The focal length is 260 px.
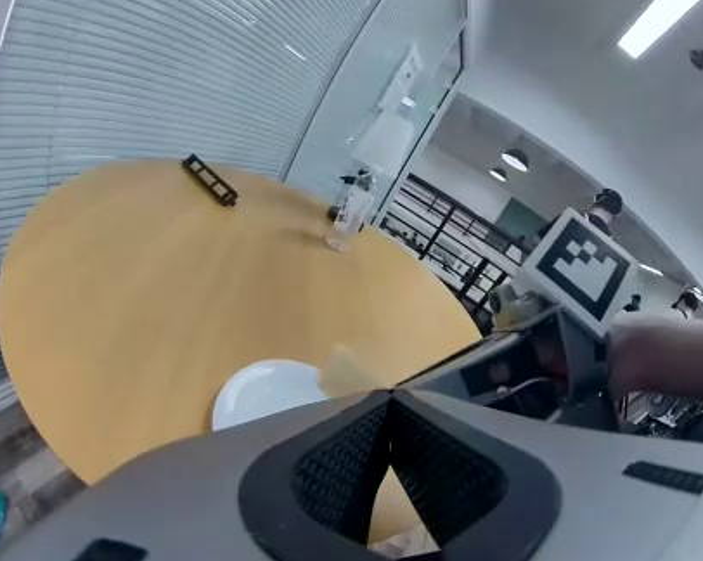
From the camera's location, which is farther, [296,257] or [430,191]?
[430,191]

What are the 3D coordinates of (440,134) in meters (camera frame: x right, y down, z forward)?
(1.386, -2.348, 3.635)

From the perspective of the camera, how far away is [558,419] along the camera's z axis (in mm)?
126

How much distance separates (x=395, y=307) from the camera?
54.9cm

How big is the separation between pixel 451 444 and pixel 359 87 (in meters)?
1.473

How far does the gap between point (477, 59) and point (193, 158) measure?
3198mm

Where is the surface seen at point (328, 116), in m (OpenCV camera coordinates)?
(-0.127, -0.768, 1.104)

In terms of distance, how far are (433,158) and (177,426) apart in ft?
14.589

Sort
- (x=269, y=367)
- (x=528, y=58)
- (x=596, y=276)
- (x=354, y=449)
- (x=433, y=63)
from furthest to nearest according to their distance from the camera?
(x=528, y=58), (x=433, y=63), (x=269, y=367), (x=596, y=276), (x=354, y=449)

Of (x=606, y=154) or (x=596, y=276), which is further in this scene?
(x=606, y=154)

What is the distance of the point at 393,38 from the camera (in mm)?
1023

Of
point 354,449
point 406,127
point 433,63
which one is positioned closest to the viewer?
point 354,449

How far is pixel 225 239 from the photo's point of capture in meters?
0.466

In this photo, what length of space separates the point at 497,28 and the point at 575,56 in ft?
3.203

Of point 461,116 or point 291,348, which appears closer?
point 291,348

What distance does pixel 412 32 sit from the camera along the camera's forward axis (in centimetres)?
108.9

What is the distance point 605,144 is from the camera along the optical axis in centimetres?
193.3

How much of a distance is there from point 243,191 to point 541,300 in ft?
2.425

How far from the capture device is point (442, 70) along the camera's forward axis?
1.857 meters

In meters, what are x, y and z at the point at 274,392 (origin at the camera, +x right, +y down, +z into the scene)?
(-0.084, 0.120, 0.272)

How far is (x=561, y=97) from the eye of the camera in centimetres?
195.7

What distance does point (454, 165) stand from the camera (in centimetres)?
375.2

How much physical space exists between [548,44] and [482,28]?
3.317 ft
